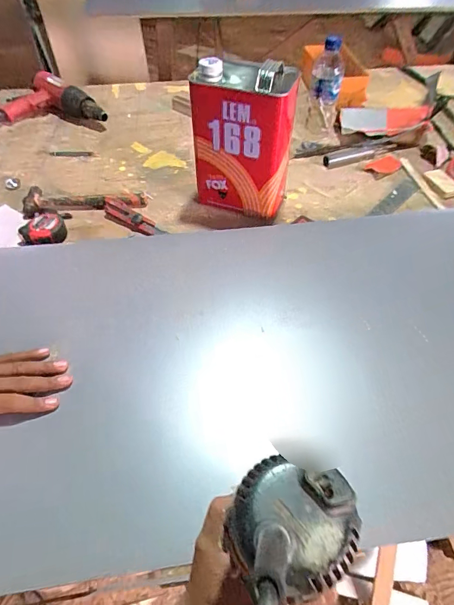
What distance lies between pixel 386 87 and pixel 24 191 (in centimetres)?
110.2

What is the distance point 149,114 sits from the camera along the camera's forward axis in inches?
43.42

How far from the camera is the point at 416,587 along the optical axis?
3.526 ft

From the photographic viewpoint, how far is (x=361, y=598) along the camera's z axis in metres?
1.052

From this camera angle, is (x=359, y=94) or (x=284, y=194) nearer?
(x=284, y=194)

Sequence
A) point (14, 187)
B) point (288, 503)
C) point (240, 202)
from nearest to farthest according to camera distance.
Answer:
point (288, 503) < point (240, 202) < point (14, 187)

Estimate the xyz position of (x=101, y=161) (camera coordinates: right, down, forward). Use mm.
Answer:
(-299, -335, 907)

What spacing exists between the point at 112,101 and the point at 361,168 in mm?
766

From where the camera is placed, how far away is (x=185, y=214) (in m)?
0.787

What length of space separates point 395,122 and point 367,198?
294mm

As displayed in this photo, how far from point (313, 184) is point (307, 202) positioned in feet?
0.207

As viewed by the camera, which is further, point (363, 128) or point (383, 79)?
point (383, 79)

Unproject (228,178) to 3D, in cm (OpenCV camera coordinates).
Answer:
(0.3, -23.6, 72.6)

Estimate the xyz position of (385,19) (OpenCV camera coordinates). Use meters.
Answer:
(0.930, -1.654, 2.234)

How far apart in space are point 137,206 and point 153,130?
0.374m

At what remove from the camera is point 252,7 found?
200.8cm

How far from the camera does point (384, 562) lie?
1092 millimetres

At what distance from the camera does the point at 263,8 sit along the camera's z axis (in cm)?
202.4

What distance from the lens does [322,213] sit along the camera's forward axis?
0.785 m

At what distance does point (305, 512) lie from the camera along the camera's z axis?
0.710ft

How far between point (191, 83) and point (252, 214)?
256 mm

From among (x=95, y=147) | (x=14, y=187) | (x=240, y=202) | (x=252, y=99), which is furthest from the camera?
(x=95, y=147)

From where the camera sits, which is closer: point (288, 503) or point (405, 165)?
point (288, 503)
